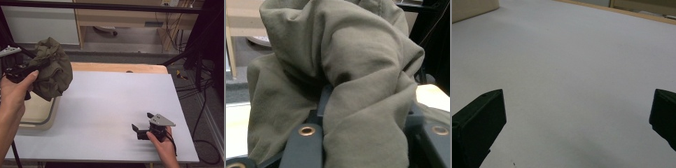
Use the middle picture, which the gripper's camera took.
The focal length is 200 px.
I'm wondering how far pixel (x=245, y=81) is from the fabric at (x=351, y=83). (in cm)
About 154.9cm.

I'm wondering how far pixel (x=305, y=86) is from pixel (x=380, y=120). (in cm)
About 7.1cm.

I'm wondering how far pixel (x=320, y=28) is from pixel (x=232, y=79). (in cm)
About 155.4cm.

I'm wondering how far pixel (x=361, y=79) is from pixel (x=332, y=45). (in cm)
About 2.5cm.

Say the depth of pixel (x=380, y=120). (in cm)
About 7.0cm.

